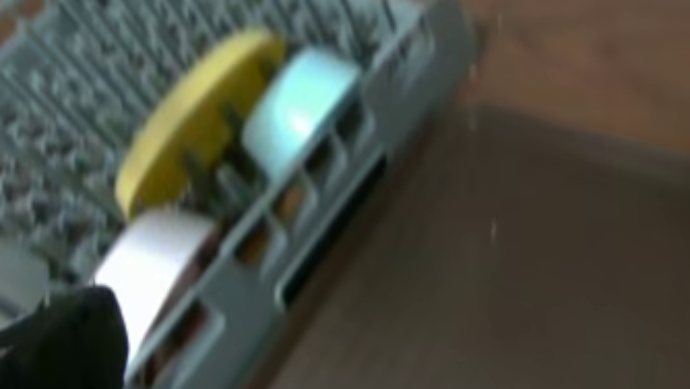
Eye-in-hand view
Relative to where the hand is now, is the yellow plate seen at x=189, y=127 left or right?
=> Left, judging by the image.
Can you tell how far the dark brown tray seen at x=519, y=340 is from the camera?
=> It's 46.4 centimeters away.
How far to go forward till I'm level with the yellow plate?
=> Looks like 34.6 centimeters.
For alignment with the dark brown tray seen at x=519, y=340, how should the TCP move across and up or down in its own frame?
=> Shift 4.9 centimeters to the right and 27.2 centimeters down.
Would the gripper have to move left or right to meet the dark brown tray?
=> Easy: right.
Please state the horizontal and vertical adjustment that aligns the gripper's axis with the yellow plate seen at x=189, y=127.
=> To center the yellow plate seen at x=189, y=127 on the tool axis, the gripper moves 18.3 centimeters to the left and 13.9 centimeters down.
